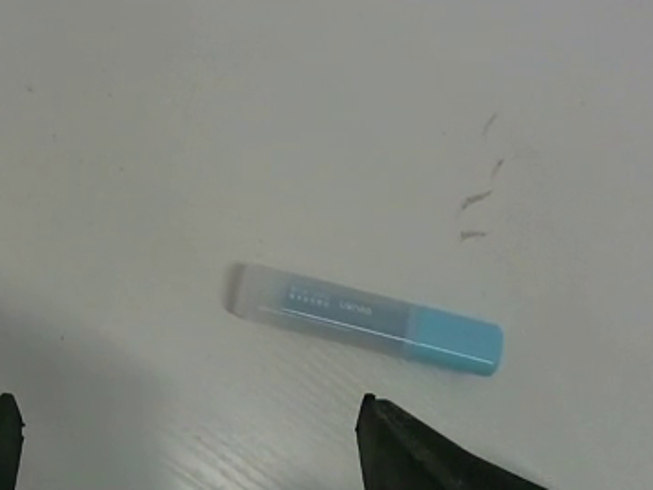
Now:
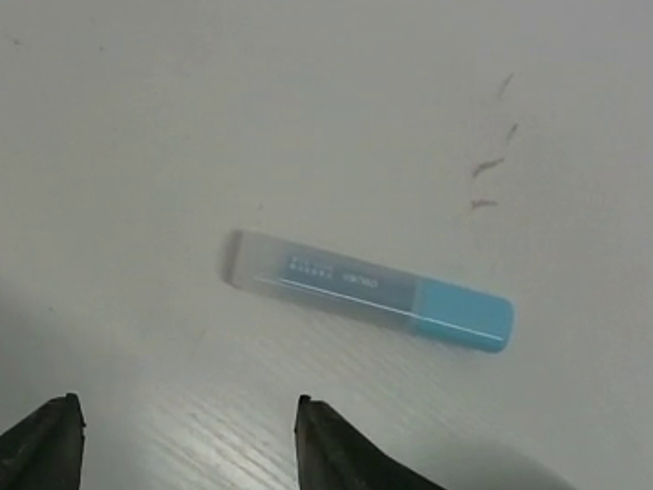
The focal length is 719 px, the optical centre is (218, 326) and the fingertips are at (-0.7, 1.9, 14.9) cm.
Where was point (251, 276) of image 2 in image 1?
[253, 306]
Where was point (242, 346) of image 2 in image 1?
[244, 371]
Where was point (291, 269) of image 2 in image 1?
[291, 299]
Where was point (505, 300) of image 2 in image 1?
[495, 326]
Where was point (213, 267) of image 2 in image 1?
[216, 297]
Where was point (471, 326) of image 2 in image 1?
[462, 350]
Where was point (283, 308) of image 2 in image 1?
[283, 335]
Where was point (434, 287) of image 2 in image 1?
[427, 314]
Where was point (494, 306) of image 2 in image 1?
[485, 331]
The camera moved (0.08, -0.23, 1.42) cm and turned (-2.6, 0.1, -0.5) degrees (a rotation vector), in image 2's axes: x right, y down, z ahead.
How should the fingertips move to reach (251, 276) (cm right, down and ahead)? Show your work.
Match in image 1: (253, 306)
Lens distortion: small
With the camera's turn undone = (253, 306) rotated by (2.6, -0.1, 0.5) degrees = (252, 274)
Shift in y = 274 - 276 = -2 px, too small to triangulate
Depth by eye ≈ 28.3 cm
Right of the camera = (x - centre x) * depth / focal length = (251 - 218) * 28.3 / 719 = 1.3 cm
Down from the camera = (y - centre y) * depth / focal length = (276 - 326) * 28.3 / 719 = -2.0 cm
Offset = (right, down, depth) - fingertips = (1.3, -2.0, 28.3) - (-0.7, 1.9, 14.9) = (2.0, -3.9, 13.4) cm
Would the fingertips close on that exact spot? no
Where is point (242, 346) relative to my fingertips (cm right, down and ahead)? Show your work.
Match in image 1: (244, 371)
Lens distortion: small
With the camera's turn undone = (244, 371) rotated by (2.6, -0.1, 0.5) degrees = (242, 339)
Shift in y = 339 - 346 = -7 px, too small to triangulate
Depth by eye ≈ 28.7 cm
Right of the camera = (x - centre x) * depth / focal length = (242 - 218) * 28.7 / 719 = 1.0 cm
Down from the camera = (y - centre y) * depth / focal length = (346 - 326) * 28.7 / 719 = 0.8 cm
Offset = (right, down, depth) - fingertips = (1.0, 0.8, 28.7) - (-0.7, 1.9, 14.9) = (1.7, -1.1, 13.8) cm
Would the fingertips close on that exact spot? no
